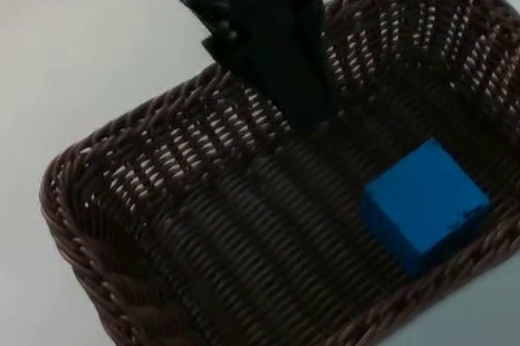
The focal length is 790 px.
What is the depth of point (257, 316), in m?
0.455
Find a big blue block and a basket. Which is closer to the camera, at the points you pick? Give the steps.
Big blue block: at (424, 206), depth ~ 42.0 cm
Basket: at (205, 224), depth ~ 48.2 cm
Compare the depths: 42.0 < 48.2
Answer: big blue block
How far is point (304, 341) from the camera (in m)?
0.447
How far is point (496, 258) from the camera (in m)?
0.402
